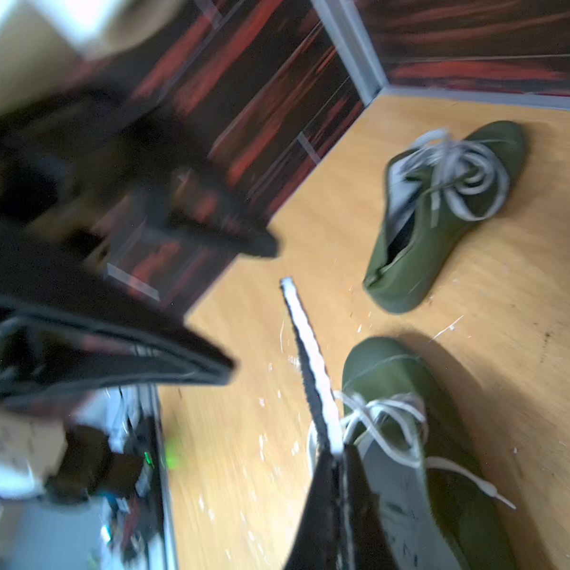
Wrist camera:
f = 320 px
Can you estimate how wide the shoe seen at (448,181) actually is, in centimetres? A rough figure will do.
That'd be about 12 cm.
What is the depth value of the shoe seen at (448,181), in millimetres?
325 mm, roughly.
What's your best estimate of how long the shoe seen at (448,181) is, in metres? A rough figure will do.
Looks like 0.24 m.
